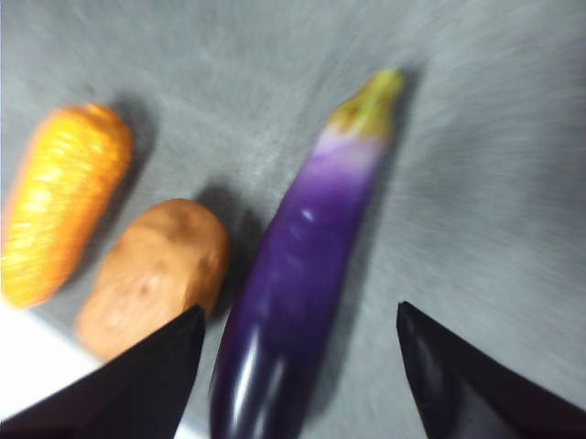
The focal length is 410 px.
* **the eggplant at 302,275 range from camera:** 17.6 cm
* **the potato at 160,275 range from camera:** 19.2 cm
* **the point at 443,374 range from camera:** 8.9 cm
